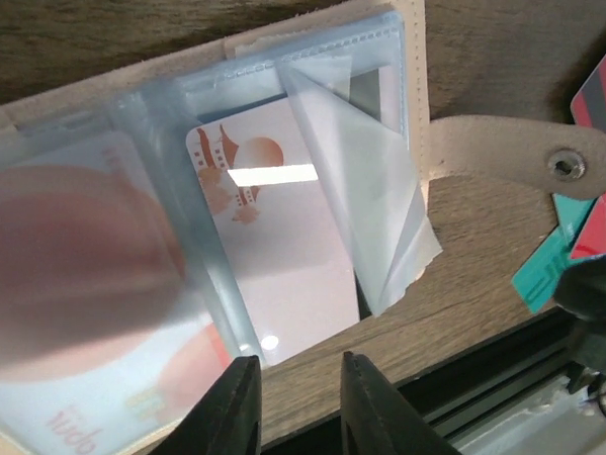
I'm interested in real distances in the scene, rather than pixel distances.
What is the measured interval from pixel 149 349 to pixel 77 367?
0.017 m

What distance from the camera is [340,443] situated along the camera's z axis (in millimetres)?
200

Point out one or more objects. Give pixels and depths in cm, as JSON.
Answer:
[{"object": "credit card", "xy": [73, 412], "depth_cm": 10.3}, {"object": "card holder", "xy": [488, 154], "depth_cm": 12.2}]

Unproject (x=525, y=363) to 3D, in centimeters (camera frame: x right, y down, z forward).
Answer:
(16.2, 9.9, 28.6)

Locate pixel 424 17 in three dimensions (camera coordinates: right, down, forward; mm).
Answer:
(34, -58, 110)

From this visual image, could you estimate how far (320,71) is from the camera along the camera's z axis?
92 millimetres

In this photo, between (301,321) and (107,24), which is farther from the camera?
(301,321)

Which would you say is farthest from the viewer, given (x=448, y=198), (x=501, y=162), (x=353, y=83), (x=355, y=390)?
(x=448, y=198)

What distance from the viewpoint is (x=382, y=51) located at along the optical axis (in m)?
0.097

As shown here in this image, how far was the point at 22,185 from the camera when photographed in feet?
0.246

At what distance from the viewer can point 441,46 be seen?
119mm

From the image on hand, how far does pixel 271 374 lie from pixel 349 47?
0.378 feet

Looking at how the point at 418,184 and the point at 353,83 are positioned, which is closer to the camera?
the point at 353,83

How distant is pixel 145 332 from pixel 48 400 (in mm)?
29

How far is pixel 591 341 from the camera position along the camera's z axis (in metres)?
0.097

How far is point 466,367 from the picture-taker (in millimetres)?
255

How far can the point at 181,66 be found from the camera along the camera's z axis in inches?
3.32

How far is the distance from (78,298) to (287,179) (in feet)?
0.188
